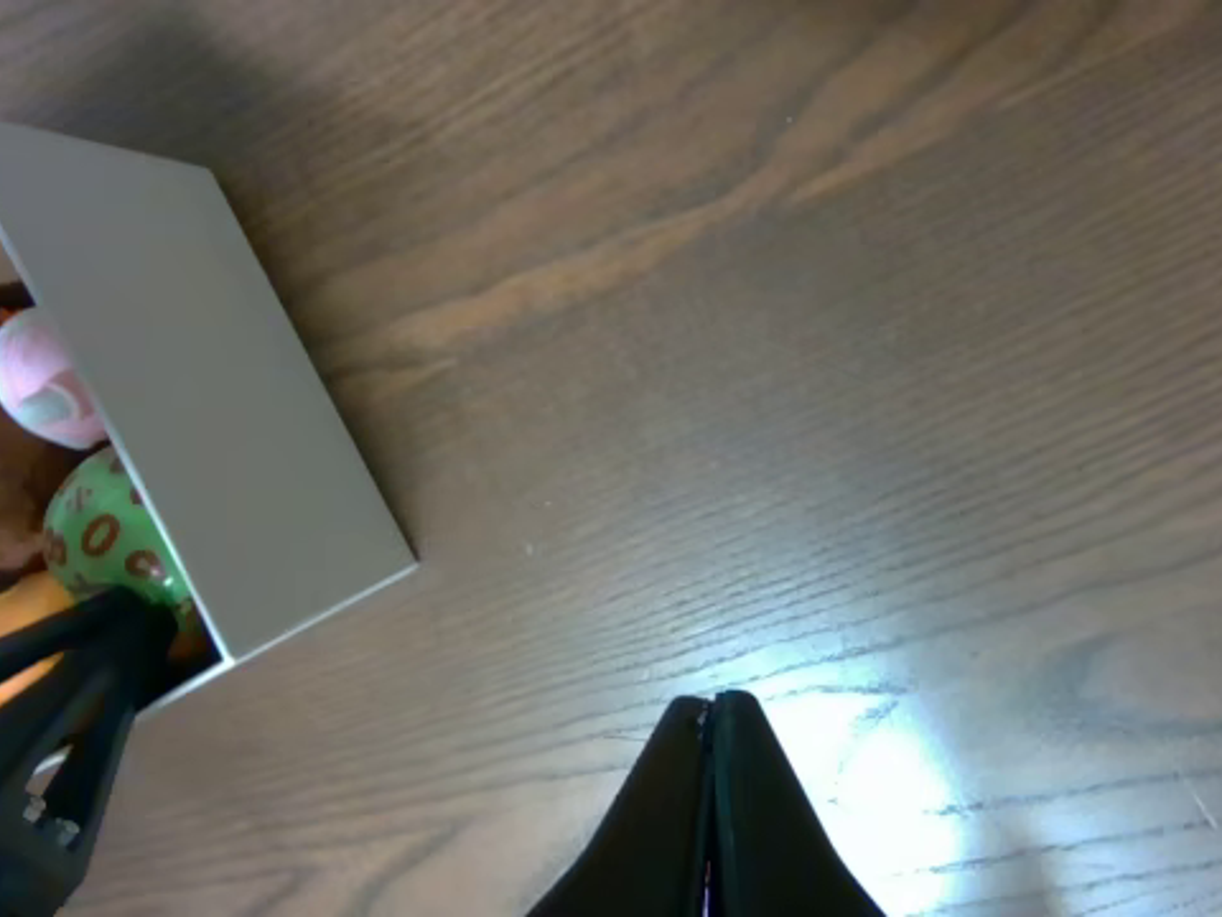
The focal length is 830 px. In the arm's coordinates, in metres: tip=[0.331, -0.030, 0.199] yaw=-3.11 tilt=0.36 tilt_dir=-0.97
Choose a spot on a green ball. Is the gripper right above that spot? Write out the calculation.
Green ball: at (108, 548)
Where the gripper would land: (827, 481)
Offset right in the image: about -0.225 m
Offset up in the image: about -0.019 m
Image right, in the arm's axes = (cos(yaw), sin(yaw)) = (cos(-3.11), sin(-3.11)) = (-1.000, -0.032)
Image up, in the arm's axes = (-sin(yaw), cos(yaw)) = (0.032, -1.000)
Move = offset right * image right + offset up * image up = -0.225 * (-1.000, -0.032) + (-0.019) * (0.032, -1.000) = (0.224, 0.026) m
New position = tip + move = (0.331, -0.030) + (0.224, 0.026) = (0.555, -0.004) m
Length of the move = sqrt(0.224^2 + 0.026^2) = 0.226 m
Lined up (within 0.02 m)? 0.226 >= 0.02, so no
